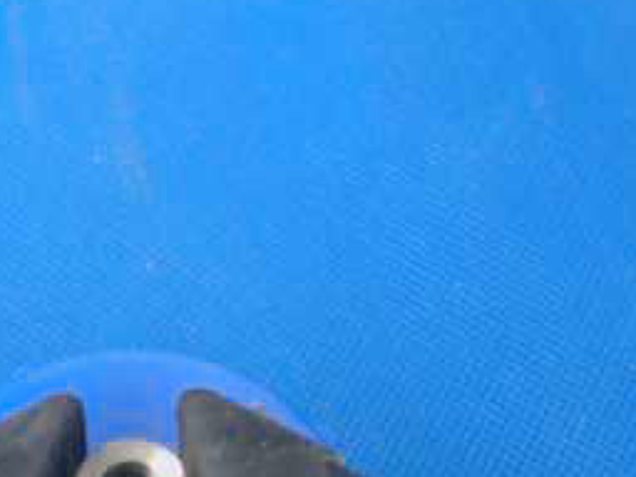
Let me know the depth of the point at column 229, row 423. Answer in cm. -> Roughly 14.4 centimeters.
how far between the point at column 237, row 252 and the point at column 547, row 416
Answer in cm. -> Estimated: 5.0 centimeters.
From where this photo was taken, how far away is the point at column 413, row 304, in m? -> The camera is 0.238 meters from the point at column 413, row 304.
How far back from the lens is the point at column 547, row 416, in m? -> Somewhere near 0.230 meters.
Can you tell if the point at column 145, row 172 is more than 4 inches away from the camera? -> yep
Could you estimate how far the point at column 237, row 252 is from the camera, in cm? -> The point at column 237, row 252 sits about 23.9 centimeters away.
